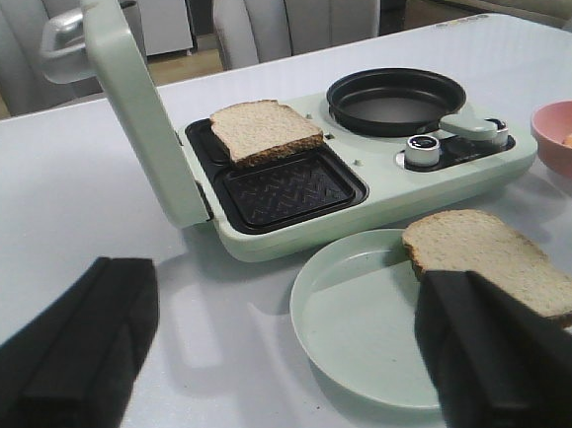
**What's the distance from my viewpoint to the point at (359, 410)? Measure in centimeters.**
~34.9 cm

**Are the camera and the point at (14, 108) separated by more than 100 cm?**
yes

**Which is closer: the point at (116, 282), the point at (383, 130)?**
the point at (116, 282)

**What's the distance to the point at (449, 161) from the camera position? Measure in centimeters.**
~48.7 cm

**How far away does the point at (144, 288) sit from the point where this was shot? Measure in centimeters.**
~9.4 cm

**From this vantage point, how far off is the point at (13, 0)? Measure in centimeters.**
~140.4 cm

